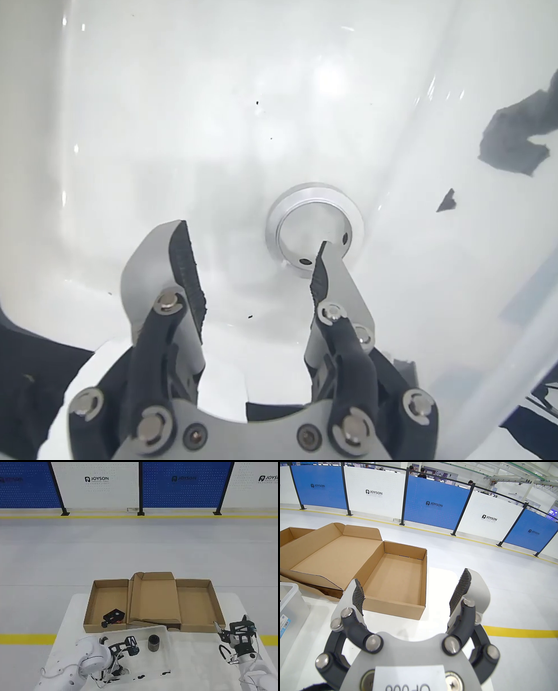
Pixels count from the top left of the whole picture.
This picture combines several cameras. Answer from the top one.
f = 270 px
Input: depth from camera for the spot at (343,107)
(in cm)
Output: About 13.4 cm from the camera.
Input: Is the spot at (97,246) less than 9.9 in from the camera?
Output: Yes
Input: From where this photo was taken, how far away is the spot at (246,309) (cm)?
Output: It's roughly 17.0 cm from the lens.
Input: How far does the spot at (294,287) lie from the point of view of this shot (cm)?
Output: Close to 16.5 cm.
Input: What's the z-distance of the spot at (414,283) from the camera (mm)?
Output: I'd say 166 mm.
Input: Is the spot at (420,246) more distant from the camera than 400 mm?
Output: No
